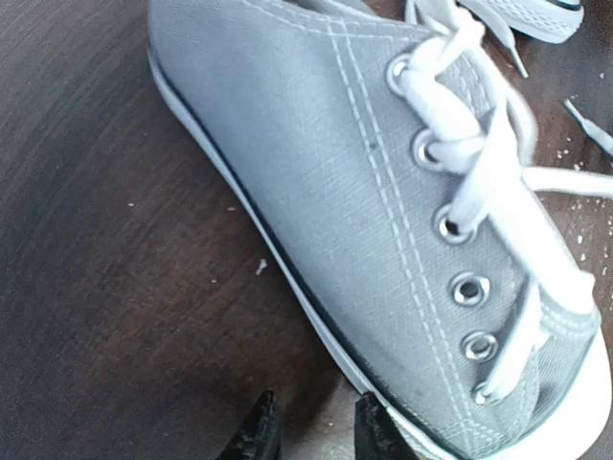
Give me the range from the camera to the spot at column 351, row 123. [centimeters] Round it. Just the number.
6

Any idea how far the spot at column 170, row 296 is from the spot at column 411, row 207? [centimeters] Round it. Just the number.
9

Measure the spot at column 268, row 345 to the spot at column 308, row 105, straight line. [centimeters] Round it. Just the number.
8

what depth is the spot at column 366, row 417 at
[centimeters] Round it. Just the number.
8

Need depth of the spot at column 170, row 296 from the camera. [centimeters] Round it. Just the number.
11

